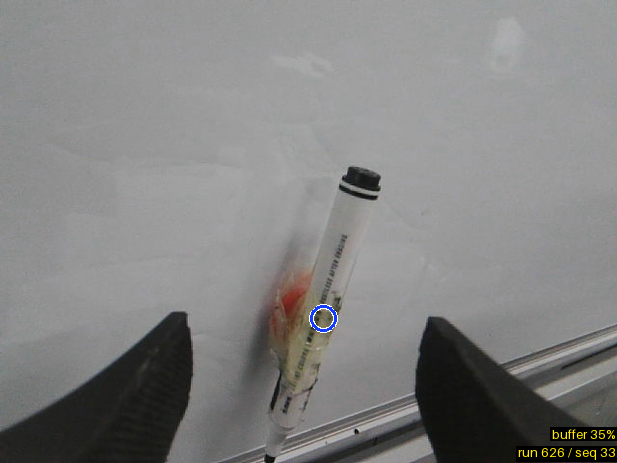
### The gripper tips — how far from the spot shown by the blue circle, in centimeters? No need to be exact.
7 centimetres in a straight line.

